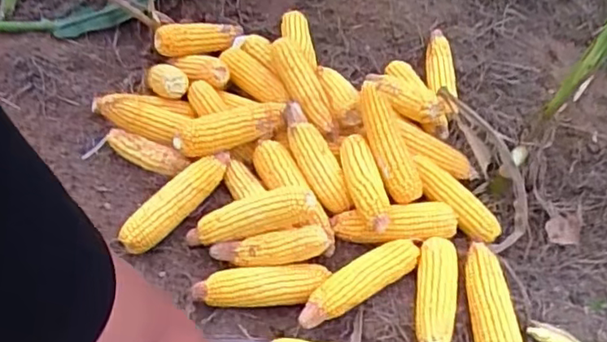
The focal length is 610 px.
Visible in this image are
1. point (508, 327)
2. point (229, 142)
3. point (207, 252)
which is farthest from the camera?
point (229, 142)

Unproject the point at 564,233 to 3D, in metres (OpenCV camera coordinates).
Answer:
(0.441, 0.105, 1.028)

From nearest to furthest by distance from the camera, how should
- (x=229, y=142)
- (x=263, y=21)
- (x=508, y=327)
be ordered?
(x=508, y=327)
(x=229, y=142)
(x=263, y=21)

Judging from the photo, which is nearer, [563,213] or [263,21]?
[563,213]

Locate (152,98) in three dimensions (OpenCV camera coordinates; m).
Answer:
(-0.266, -0.127, 1.073)

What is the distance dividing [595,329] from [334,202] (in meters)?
0.430

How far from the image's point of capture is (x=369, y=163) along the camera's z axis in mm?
994

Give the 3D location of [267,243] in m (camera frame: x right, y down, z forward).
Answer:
(-0.054, 0.108, 0.902)

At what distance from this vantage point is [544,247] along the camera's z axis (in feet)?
3.273

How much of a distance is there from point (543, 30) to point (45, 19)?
1.118m

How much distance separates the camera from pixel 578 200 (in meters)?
1.069

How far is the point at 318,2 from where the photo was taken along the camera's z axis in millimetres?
1279

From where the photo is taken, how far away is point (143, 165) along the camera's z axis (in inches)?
40.47

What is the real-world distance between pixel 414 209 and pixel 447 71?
1.244 feet

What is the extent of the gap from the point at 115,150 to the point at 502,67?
771 mm

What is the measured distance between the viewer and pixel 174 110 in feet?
3.511

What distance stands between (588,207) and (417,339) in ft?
1.439

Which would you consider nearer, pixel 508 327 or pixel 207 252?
pixel 508 327

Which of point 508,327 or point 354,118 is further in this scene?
point 354,118

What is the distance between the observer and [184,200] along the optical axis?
94.0 cm

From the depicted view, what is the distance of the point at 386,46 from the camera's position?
1256 mm

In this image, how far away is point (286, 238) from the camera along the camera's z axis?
90.0cm

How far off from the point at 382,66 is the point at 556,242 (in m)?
0.468
